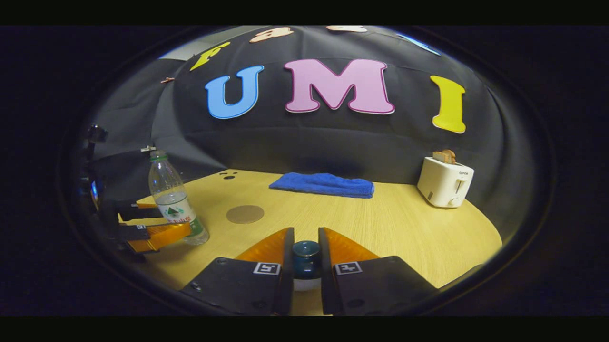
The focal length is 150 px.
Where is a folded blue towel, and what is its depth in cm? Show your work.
Position in the image: (324, 185)
Endpoints: (277, 179), (374, 188)
Size in the image = sqrt((374 - 277)^2 + (188 - 179)^2) = 97 px
True size: about 37.5 cm
Distance = focal length * true size / size in the image = 150 * 37.5 / 97 = 58.0 cm
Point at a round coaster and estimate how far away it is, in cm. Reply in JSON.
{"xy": [244, 214], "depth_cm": 37.5}
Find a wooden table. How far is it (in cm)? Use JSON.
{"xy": [404, 228], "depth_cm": 28.6}
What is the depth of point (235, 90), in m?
0.541
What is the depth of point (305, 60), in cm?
43.4
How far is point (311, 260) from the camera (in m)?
0.094
